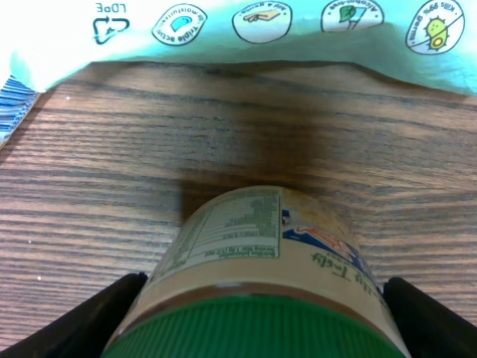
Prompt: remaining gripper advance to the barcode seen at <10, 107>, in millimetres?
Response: About 21mm, forward only.

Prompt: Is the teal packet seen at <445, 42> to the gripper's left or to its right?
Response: Hmm, right.

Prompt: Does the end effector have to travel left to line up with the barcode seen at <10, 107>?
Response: yep

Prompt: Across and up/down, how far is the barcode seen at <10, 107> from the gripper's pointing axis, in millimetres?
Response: It's 75mm left and 50mm up in the gripper's frame.

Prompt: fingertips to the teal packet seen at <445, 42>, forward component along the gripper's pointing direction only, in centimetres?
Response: 0.9cm or so.

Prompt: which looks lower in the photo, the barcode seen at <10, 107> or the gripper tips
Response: The gripper tips are lower in the photo.

